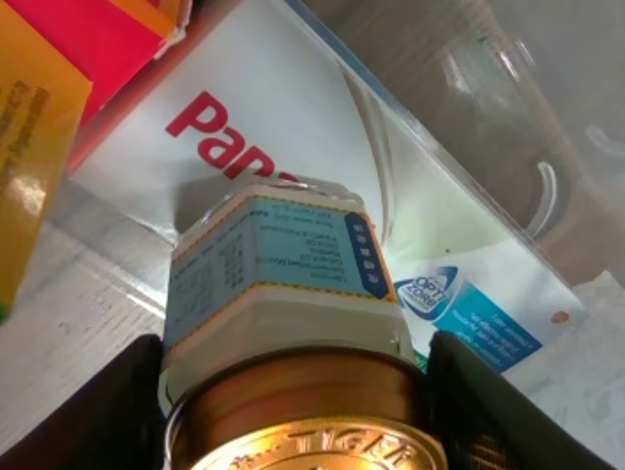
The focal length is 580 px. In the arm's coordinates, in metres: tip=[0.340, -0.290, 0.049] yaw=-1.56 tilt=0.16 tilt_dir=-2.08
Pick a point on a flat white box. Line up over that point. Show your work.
Flat white box: at (318, 106)
Where the gripper would land: (265, 174)
Offset right in the image ≈ 0.008 m
Offset up in the image ≈ 0.032 m
Image right, in the arm's axes = (cos(yaw), sin(yaw)) = (cos(-1.56), sin(-1.56)) = (0.011, -1.000)
Image up, in the arm's axes = (-sin(yaw), cos(yaw)) = (1.000, 0.011)
Move = offset right × image right + offset up × image up = 0.008 × (0.011, -1.000) + 0.032 × (1.000, 0.011) = (0.032, -0.008) m
Target = tip + move = (0.340, -0.290) + (0.032, -0.008) = (0.372, -0.298) m
Length of the move = √(0.032² + (-0.008)²) = 0.033 m
Lined up already (within 0.02 m)? 0.033 ≥ 0.02, so no
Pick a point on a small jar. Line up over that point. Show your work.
Small jar: at (286, 274)
Where the gripper would land: (265, 174)
Offset right in the image ≈ -0.001 m
Offset up in the image ≈ 0.017 m, after correcting for the viewing angle (in raw pixels, the point is below the landing spot)
Image right, in the arm's axes = (cos(yaw), sin(yaw)) = (cos(-1.56), sin(-1.56)) = (0.011, -1.000)
Image up, in the arm's axes = (-sin(yaw), cos(yaw)) = (1.000, 0.011)
Move = offset right × image right + offset up × image up = -0.001 × (0.011, -1.000) + 0.017 × (1.000, 0.011) = (0.017, 0.001) m
Target = tip + move = (0.340, -0.290) + (0.017, 0.001) = (0.357, -0.289) m
Length of the move = √(0.017² + 0.001²) = 0.017 m
Lined up already (within 0.02 m)? 0.017 < 0.02, so yes
